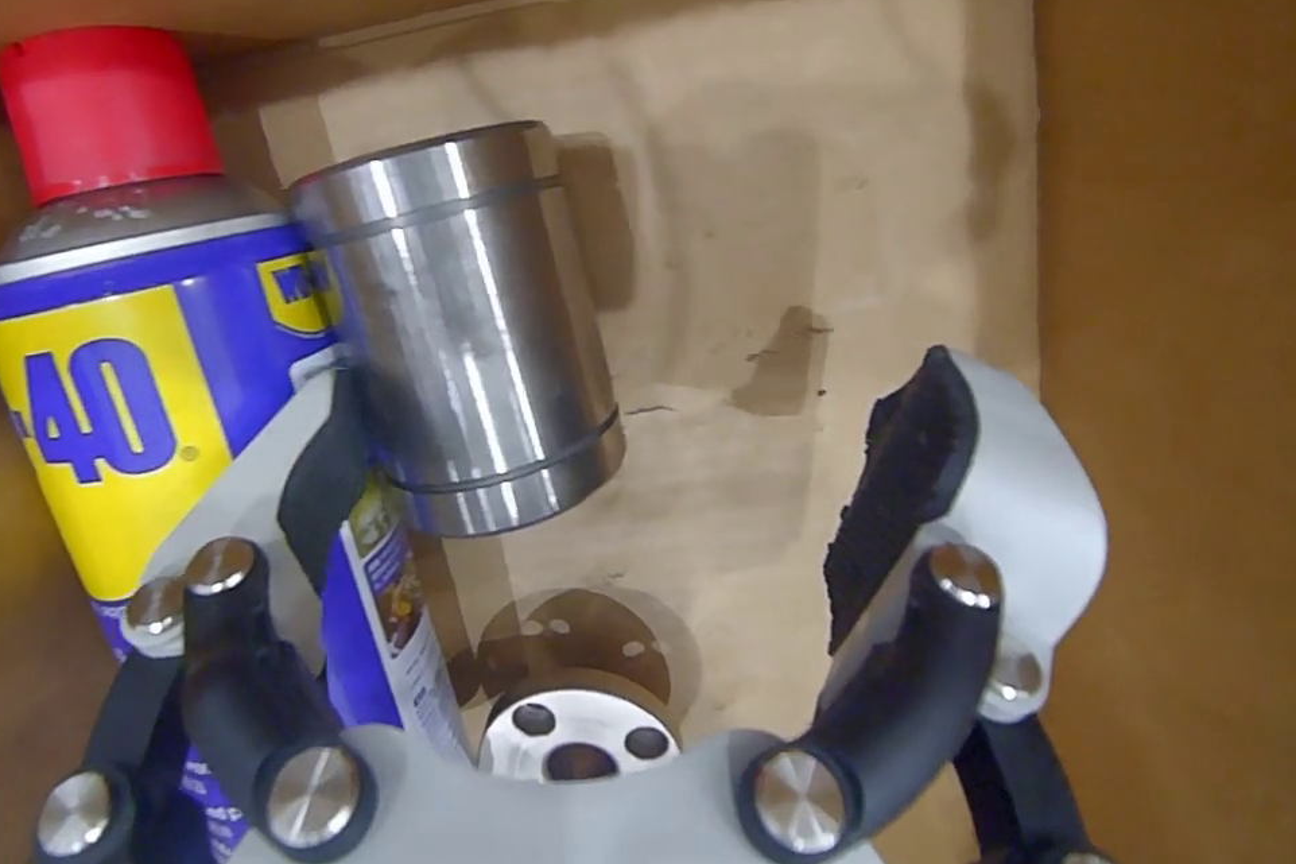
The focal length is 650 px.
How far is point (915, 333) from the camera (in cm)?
15.3
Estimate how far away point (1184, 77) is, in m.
0.094
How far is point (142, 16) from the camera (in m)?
0.107
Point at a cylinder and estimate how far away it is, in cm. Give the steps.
Position in the image: (466, 318)
Opposite edges: (415, 142), (511, 528)
Size in the image = √((511 − 415)² + (528 − 142)²) = 398 px
Physical size ≈ 7.0 cm
Depth = focal length × physical size ÷ size in the image = 650 × 7.0 ÷ 398 = 11.4 cm
